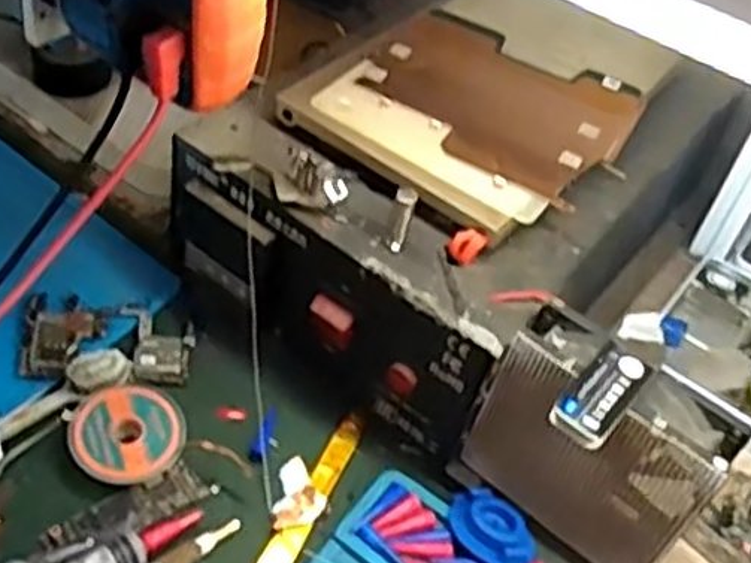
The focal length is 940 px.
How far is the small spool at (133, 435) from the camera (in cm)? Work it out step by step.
Endpoints: (65, 437), (186, 437)
True span ≈ 4.9 cm
Span in the image = 186 − 65 = 121 px
Distance from the camera = focal length × true span / span in the image = 940 × 4.9 / 121 = 38.1 cm
